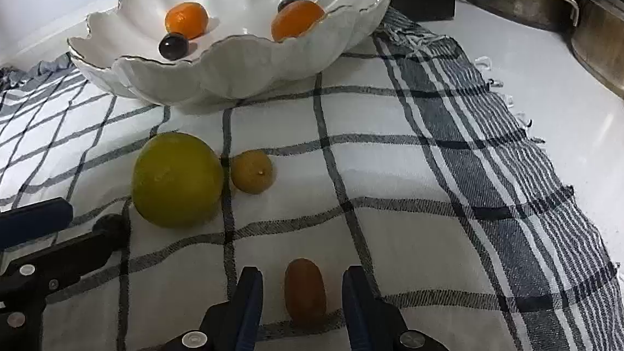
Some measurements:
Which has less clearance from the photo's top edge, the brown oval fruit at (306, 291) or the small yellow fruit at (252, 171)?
The small yellow fruit.
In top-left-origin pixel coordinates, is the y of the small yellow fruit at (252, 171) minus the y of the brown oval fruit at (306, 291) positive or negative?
Negative.
